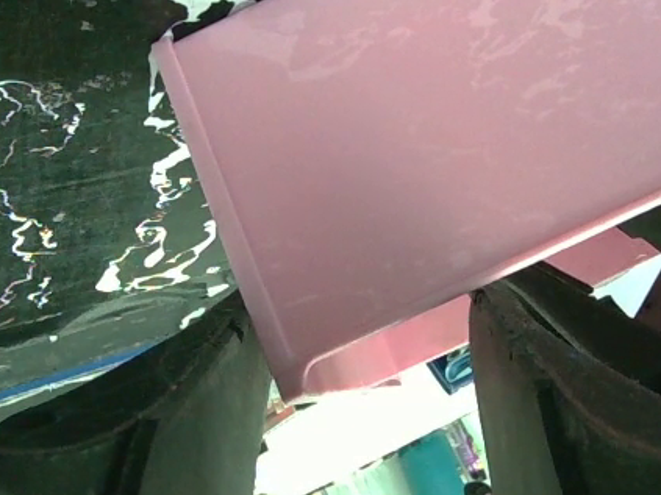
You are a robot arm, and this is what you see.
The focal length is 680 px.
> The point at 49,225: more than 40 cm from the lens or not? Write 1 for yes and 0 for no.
0
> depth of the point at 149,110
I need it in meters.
Its depth is about 0.159 m.
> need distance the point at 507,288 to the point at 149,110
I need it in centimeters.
About 9.1 cm apart.
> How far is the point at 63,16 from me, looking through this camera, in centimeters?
I'd say 12.1 cm.
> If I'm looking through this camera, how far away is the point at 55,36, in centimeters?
Around 12.5 cm.
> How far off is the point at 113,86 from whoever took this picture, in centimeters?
14.6 cm.
